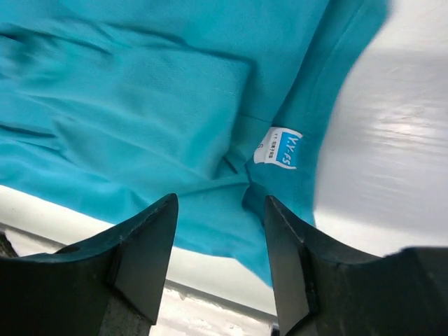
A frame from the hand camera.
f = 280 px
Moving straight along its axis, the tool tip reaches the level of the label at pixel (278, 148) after 35 mm.
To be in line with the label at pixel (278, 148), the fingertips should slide 35 mm to the right.
